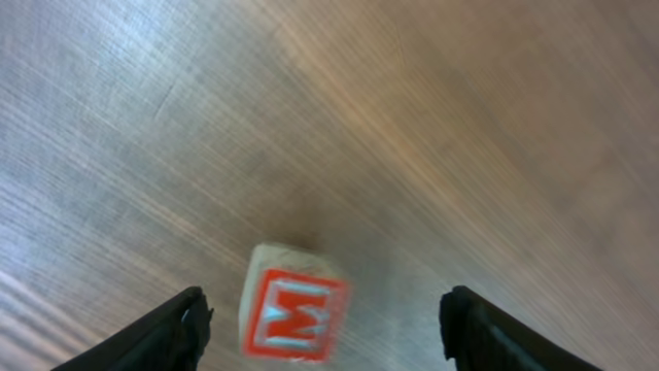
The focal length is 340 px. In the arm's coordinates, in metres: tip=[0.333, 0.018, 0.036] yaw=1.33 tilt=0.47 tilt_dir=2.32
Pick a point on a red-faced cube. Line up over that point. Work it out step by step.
Red-faced cube: at (299, 312)
Where the gripper would land: (312, 279)
Offset right in the picture ≈ -0.004 m
Offset up in the picture ≈ -0.011 m
Picture right, in the arm's axes = (cos(yaw), sin(yaw)) = (cos(1.33), sin(1.33)) = (0.238, 0.971)
Picture up, in the arm's axes = (-sin(yaw), cos(yaw)) = (-0.971, 0.238)
Move = offset right · picture right + offset up · picture up = -0.004 · (0.238, 0.971) + (-0.011) · (-0.971, 0.238) = (0.010, -0.007) m
New position = tip + move = (0.333, 0.018) + (0.010, -0.007) = (0.343, 0.011) m
Length of the move = √(0.010² + (-0.007)²) = 0.012 m
Already lined up (within 0.02 m)? 0.012 < 0.02, so yes
